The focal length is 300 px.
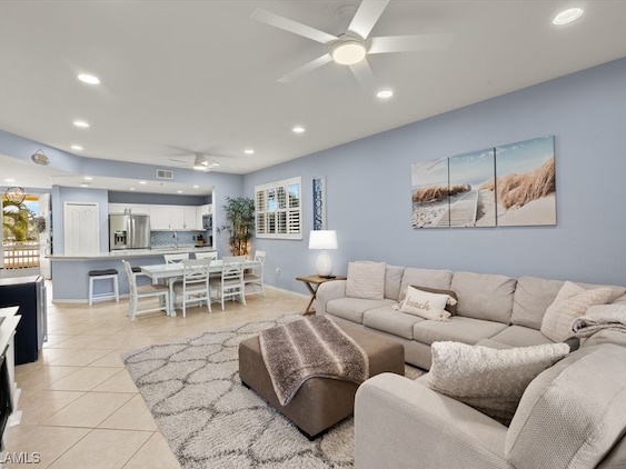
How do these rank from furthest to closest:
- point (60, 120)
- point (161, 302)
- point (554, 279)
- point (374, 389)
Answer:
point (161, 302), point (60, 120), point (554, 279), point (374, 389)

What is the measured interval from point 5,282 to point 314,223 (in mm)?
4055

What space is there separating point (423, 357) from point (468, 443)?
183 cm

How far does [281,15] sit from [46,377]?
3653 mm

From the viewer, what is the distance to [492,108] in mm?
3246

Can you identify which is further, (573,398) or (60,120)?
(60,120)

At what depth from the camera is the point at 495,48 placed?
2.33m

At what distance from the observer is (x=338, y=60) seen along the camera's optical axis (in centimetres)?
211

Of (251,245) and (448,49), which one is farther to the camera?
(251,245)

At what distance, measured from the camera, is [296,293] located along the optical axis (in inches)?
239

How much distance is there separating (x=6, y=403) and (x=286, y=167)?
5105 millimetres

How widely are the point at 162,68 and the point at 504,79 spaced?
3084 millimetres

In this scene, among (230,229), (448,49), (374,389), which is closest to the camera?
(374,389)

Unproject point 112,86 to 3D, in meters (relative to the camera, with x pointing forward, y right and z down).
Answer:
(2.91, -1.89, -1.40)

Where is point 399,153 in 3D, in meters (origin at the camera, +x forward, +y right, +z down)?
(4.16, 1.20, -1.11)

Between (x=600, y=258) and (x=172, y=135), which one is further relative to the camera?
(x=172, y=135)

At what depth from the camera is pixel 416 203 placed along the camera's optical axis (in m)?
3.92

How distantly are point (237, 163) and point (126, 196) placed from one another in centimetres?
402

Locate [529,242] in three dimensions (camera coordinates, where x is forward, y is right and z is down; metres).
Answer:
(2.99, 2.17, 0.08)

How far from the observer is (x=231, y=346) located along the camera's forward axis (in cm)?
348

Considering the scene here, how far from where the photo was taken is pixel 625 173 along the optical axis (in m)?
2.46

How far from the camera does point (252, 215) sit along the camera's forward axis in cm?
727

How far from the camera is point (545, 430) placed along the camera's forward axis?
2.67ft
